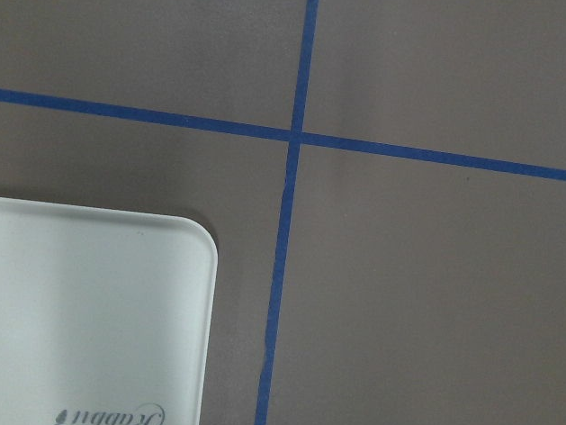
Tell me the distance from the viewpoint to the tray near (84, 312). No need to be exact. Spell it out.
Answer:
thirty-four centimetres
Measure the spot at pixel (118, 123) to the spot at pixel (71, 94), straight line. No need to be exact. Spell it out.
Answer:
four centimetres
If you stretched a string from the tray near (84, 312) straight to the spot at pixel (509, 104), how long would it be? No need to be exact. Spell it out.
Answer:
forty-two centimetres
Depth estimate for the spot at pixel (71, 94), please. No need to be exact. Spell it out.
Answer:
thirty-four centimetres
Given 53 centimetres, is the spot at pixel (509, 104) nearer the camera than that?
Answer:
yes
